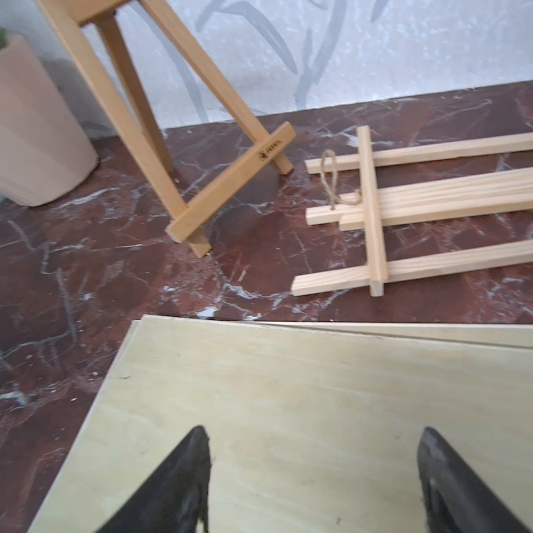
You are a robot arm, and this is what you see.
Query: tcp to the small brown easel at (69, 23) along the approach axis, how far
Report lengths in centimetres.
Result: 25.9
Query: For alignment with the small brown easel at (69, 23), how should the TCP move across and up or down in its own frame (centimetres)?
Result: left by 21.3, up by 15.0
